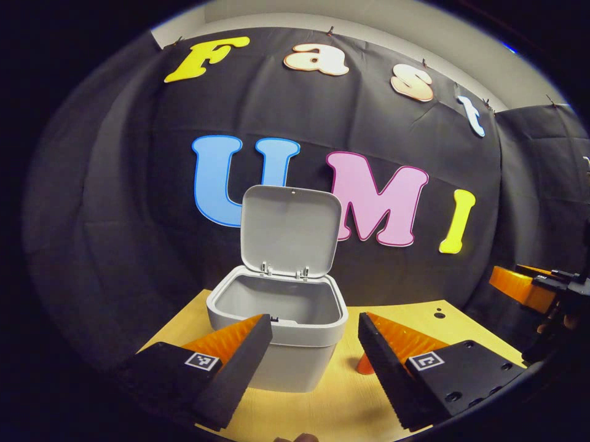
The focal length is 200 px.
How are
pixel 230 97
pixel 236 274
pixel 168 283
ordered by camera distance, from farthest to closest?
pixel 168 283 → pixel 230 97 → pixel 236 274

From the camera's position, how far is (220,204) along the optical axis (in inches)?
22.35

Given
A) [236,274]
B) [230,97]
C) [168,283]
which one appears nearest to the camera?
[236,274]

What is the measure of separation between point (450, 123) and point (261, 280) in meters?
0.904

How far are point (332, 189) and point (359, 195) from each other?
0.087m

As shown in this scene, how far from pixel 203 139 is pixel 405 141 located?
2.143 feet

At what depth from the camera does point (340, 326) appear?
21.2cm

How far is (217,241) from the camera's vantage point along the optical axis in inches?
23.80

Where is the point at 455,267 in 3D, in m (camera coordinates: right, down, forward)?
(0.710, 0.237, 0.639)

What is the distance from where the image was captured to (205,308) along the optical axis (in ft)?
1.880

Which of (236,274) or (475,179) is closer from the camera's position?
(236,274)

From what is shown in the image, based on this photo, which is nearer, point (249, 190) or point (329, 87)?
point (249, 190)

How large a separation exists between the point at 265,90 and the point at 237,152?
0.256 meters

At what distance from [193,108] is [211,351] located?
0.712 meters

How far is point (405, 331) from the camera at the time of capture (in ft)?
0.293

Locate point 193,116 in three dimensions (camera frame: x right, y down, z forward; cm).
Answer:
(-34.3, -38.5, 49.5)

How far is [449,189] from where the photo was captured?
560 millimetres

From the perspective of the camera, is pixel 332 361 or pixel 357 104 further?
pixel 357 104

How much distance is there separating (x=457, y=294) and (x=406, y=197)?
69.7cm

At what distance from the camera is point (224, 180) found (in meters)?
0.550

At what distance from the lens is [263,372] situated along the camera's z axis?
22.7 centimetres

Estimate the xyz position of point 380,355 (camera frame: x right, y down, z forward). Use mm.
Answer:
(45, 85, 77)

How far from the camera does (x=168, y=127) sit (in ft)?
1.631
